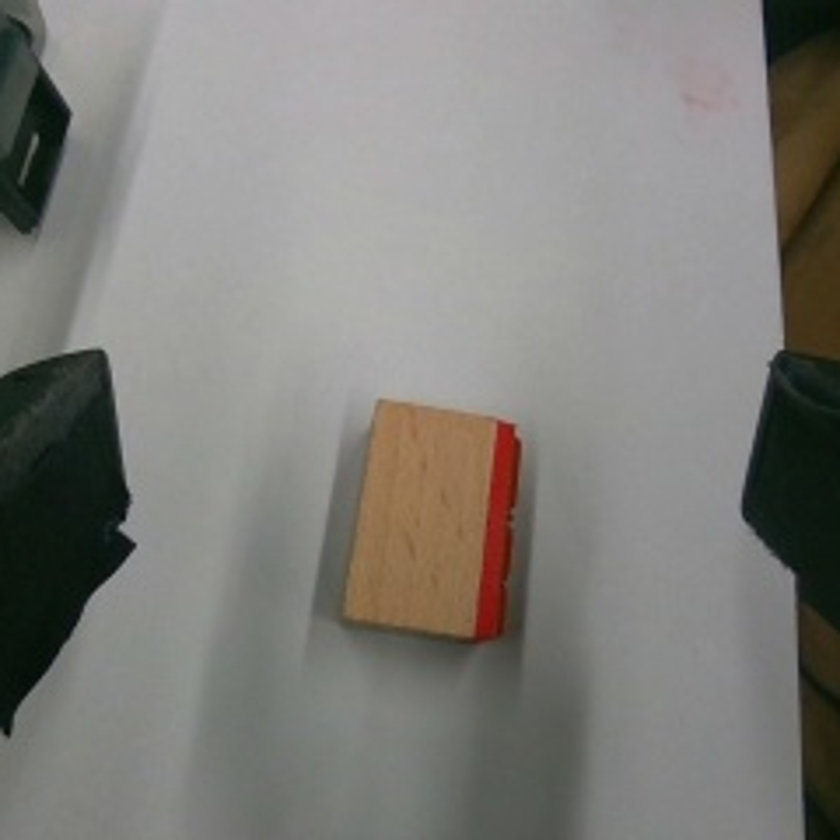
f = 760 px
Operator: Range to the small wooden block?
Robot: Looks like 4.5 inches.
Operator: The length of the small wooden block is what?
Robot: Approximately 1.3 inches.
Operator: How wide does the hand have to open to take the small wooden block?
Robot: About 0.9 inches across.
